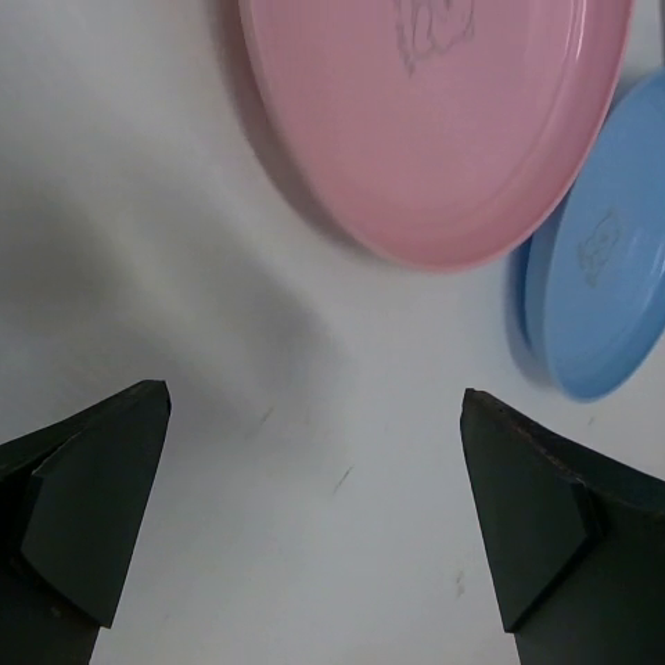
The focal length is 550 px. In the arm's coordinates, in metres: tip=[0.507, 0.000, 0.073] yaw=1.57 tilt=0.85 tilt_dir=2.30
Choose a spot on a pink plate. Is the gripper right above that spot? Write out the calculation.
Pink plate: at (430, 112)
Going straight down, the gripper lands at: (207, 339)
Gap right in the picture: about 0.101 m
Gap up in the picture: about 0.076 m
Picture right, in the arm's axes = (cos(yaw), sin(yaw)) = (cos(1.57), sin(1.57)) = (0.001, 1.000)
Picture up, in the arm's axes = (-sin(yaw), cos(yaw)) = (-1.000, 0.001)
Move = gap right * picture right + gap up * picture up = 0.101 * (0.001, 1.000) + 0.076 * (-1.000, 0.001) = (-0.076, 0.101) m
Goal = tip + move = (0.507, 0.000) + (-0.076, 0.101) = (0.431, 0.101) m
Length of the move = sqrt((-0.076)^2 + 0.101^2) = 0.126 m
Lined up (within 0.02 m)? 0.126 >= 0.02, so no
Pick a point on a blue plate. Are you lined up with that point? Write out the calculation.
Blue plate: at (617, 236)
Going straight down, the gripper lands at: (207, 339)
Gap right in the picture: about 0.295 m
Gap up in the picture: about 0.006 m
Picture right, in the arm's axes = (cos(yaw), sin(yaw)) = (cos(1.57), sin(1.57)) = (0.001, 1.000)
Picture up, in the arm's axes = (-sin(yaw), cos(yaw)) = (-1.000, 0.001)
Move = gap right * picture right + gap up * picture up = 0.295 * (0.001, 1.000) + 0.006 * (-1.000, 0.001) = (-0.006, 0.295) m
Goal = tip + move = (0.507, 0.000) + (-0.006, 0.295) = (0.501, 0.295) m
Length of the move = sqrt((-0.006)^2 + 0.295^2) = 0.295 m
Lined up (within 0.02 m)? 0.295 >= 0.02, so no
